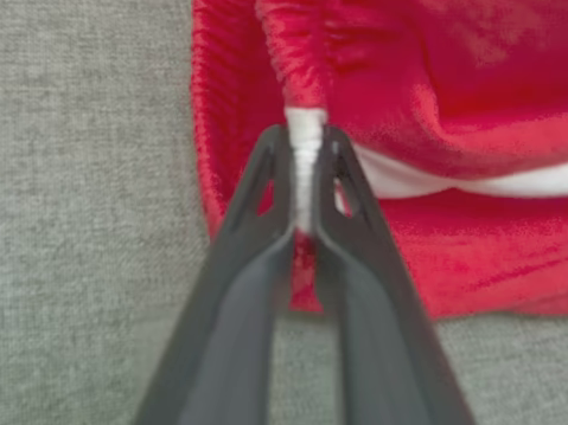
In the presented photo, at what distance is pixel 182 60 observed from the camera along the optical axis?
131 mm

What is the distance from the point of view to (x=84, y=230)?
11.3 cm

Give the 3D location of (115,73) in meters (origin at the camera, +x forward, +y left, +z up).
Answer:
(0.125, 0.037, 0.031)

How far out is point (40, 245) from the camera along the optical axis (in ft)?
0.361

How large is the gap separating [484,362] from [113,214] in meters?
0.083

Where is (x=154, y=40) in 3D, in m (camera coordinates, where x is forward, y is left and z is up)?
(0.130, 0.030, 0.040)

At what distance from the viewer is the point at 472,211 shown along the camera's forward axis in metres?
0.125

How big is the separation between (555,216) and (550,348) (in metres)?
0.030

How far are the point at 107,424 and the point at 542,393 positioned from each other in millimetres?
89

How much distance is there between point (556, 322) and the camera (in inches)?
5.38

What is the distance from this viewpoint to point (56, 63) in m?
0.122

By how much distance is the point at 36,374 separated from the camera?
0.341 ft

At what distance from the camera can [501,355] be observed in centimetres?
13.0

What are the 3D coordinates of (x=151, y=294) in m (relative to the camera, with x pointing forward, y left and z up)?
(0.113, 0.025, -0.015)

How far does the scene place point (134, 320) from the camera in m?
0.111
